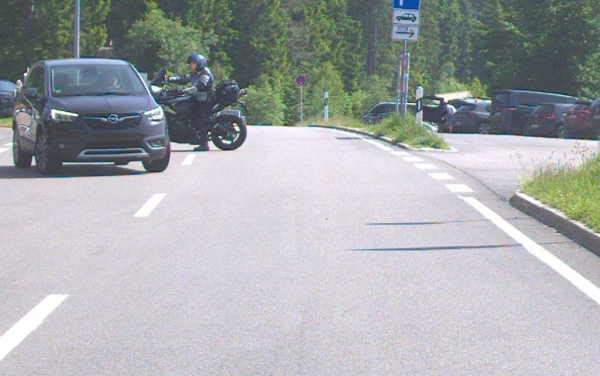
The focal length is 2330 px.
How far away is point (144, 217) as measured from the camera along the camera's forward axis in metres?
23.0

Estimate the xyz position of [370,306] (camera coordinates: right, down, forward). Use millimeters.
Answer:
(442, 730, 14539)

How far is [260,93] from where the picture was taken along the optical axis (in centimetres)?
4077

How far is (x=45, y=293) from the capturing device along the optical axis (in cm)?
1559

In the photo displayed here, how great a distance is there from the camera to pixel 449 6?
5039 centimetres

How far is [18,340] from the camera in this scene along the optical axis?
41.9ft

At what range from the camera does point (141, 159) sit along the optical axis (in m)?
32.0

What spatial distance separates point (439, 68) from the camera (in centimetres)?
4481

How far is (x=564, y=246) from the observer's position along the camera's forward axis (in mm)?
19220

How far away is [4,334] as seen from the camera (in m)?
13.1

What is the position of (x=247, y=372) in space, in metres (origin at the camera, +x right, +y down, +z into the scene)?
(-0.26, 0.90, 11.50)

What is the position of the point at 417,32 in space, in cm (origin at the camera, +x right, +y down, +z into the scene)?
(254, -334, 5047)

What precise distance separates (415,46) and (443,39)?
0.63 meters
